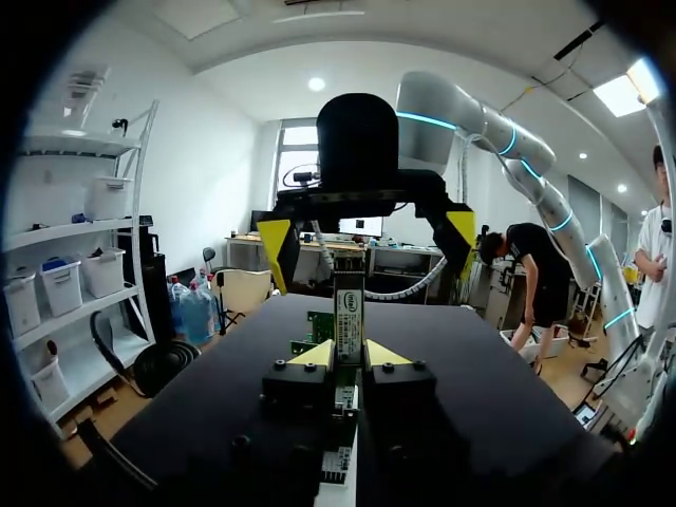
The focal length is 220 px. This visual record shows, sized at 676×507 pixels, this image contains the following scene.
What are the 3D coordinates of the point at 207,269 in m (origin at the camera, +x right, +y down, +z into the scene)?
(-1.595, 0.129, 2.156)

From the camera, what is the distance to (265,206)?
3.33 metres

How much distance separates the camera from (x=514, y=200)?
2.40 metres

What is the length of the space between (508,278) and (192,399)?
2.08m

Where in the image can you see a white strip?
[335,494]

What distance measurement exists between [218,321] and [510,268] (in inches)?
99.79

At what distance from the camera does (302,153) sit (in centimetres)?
319.1

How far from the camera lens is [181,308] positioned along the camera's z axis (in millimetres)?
1401

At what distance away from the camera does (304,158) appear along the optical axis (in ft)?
10.50

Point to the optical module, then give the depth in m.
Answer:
[349,310], 0.117 m

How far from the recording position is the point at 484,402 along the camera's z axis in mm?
257

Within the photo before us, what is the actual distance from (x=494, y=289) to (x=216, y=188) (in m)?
3.31

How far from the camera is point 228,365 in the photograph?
0.32 meters

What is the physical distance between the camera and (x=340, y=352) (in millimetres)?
117

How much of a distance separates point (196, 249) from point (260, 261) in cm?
108.6

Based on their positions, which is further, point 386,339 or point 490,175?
point 490,175

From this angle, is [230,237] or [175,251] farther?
[230,237]

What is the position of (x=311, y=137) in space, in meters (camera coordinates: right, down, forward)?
(-0.588, -1.896, 3.098)

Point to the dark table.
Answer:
(202, 397)

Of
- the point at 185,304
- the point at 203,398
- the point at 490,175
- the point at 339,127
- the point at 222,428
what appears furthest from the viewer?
the point at 490,175
